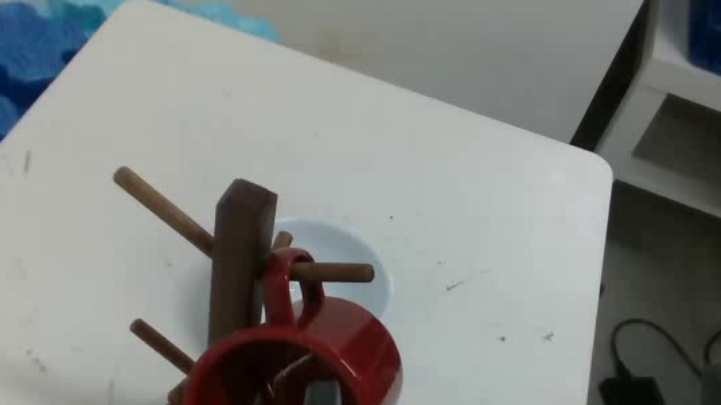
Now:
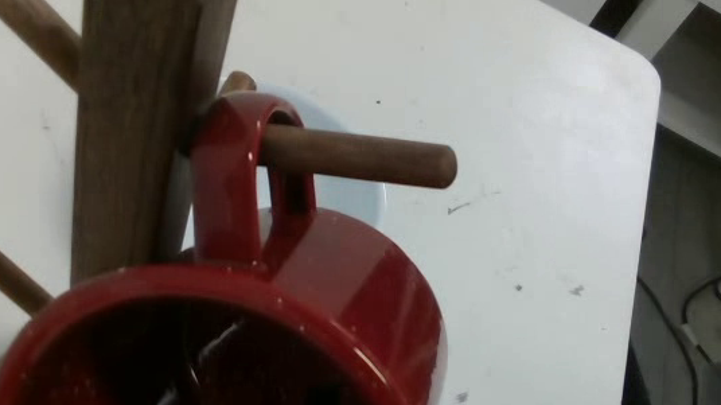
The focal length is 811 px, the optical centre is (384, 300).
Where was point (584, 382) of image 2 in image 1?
[555, 402]
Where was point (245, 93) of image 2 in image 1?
[283, 249]
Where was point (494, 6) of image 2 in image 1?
[474, 134]
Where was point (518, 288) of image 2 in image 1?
[502, 339]
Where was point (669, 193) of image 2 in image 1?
[683, 251]
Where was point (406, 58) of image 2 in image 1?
[409, 182]
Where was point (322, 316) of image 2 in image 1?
[320, 341]
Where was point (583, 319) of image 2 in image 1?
[553, 357]
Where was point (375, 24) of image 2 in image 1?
[385, 161]
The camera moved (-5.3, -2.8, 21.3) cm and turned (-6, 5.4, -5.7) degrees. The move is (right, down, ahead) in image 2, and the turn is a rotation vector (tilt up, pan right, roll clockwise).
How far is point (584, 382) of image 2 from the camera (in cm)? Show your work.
Match in image 1: (555, 402)
Lens distortion: small
With the camera's turn undone = (555, 402) rotated by (6, -5.4, 5.7) degrees = (469, 328)
Shift in x = 469 − 584 = -115 px
Pixels from centre = 469 − 384 = 85 px
Depth = (focal length × move right − pixels from centre × move ahead) ÷ shift = (811 × (-5.3) − 85 × 21.3) ÷ (-115) = (-4298.3 − 1810.5) ÷ (-115) = -6108.8 ÷ (-115) = 53.1 cm
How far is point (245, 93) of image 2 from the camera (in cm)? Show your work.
Match in image 1: (283, 249)
Lens distortion: small
With the camera's turn undone = (283, 249) rotated by (6, -5.4, 5.7) degrees = (213, 147)
Shift in y = 147 − 93 = 54 px
Pixels from centre = 147 − 300 = -153 px
Depth = (focal length × move down − pixels from centre × move ahead) ÷ shift = (811 × (-2.8) − (-153) × 21.3) ÷ 54 = (-2270.8 − (-3258.9)) ÷ 54 = 988.1 ÷ 54 = 18.3 cm
